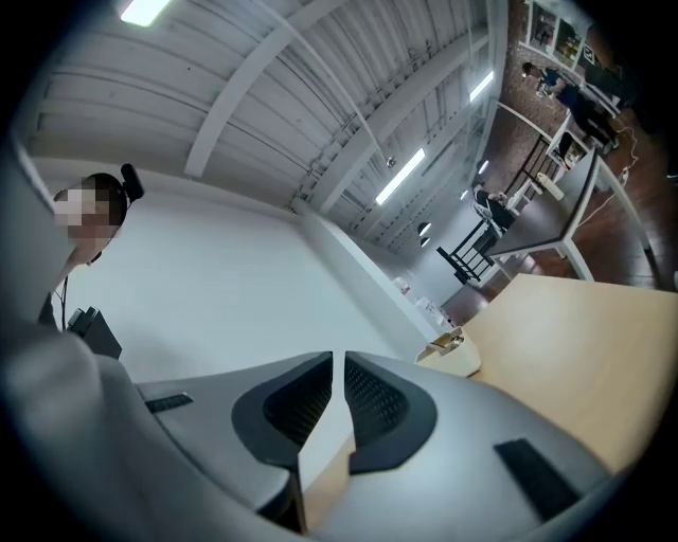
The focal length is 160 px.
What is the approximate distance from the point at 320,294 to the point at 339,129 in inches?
67.72

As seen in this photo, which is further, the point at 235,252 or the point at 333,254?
the point at 333,254

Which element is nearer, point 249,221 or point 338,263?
point 249,221

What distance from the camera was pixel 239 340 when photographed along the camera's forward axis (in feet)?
1.889

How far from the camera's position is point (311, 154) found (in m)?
1.467

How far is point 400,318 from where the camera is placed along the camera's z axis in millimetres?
1287

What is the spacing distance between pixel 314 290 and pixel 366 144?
161.7cm

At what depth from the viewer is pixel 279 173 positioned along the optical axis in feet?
4.663

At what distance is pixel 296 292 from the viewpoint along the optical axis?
3.356 ft

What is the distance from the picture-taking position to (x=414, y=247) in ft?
14.074

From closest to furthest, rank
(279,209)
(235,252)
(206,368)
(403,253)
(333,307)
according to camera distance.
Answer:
(206,368), (235,252), (333,307), (279,209), (403,253)

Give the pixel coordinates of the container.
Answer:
[450,350]

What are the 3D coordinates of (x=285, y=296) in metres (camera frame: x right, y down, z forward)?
(-0.331, 0.162, 0.933)

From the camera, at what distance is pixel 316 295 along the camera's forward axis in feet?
3.721

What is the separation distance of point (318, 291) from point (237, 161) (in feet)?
4.303

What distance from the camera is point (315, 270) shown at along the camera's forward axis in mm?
1346

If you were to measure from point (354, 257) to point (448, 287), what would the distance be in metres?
3.737

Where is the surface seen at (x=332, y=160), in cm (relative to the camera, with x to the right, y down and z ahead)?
(-9.3, -130.5, 167.2)
